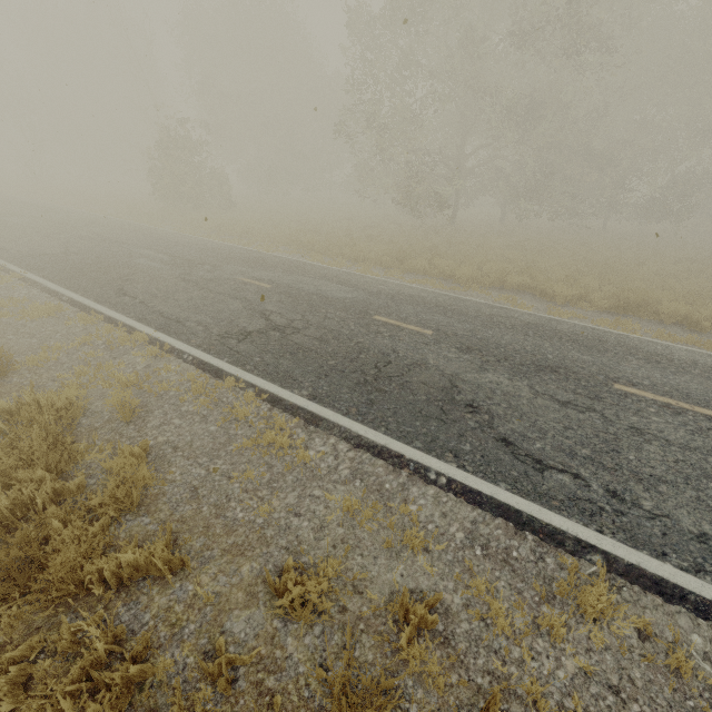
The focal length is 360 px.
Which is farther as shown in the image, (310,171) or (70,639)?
(310,171)

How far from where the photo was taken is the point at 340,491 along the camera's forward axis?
14.0 ft

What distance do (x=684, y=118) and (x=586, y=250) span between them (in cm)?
1504

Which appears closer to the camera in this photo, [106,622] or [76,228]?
[106,622]

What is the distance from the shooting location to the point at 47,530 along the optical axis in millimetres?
3428

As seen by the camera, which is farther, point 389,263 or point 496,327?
point 389,263

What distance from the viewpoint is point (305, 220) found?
21812 millimetres

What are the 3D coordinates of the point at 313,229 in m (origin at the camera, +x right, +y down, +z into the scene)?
(-2.30, -6.79, 19.14)

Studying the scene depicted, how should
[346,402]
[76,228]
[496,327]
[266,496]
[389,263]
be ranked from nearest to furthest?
[266,496] → [346,402] → [496,327] → [389,263] → [76,228]

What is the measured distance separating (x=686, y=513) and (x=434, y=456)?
2814 millimetres

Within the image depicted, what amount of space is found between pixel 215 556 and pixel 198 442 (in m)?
1.77

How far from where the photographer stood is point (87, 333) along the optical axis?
755 cm

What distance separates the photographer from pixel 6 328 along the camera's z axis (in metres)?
7.54

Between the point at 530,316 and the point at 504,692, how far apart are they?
8605 mm

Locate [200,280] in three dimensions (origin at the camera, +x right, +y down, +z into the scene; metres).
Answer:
(-4.53, -2.19, 10.38)

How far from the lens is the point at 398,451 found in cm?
472

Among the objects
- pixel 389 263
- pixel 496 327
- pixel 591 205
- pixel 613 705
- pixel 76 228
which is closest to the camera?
pixel 613 705

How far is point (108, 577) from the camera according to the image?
310 centimetres

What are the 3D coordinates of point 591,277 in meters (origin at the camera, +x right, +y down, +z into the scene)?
(8.66, -2.89, 13.10)

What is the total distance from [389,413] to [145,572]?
3421mm

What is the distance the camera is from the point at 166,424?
514 centimetres

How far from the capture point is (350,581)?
3.34 meters
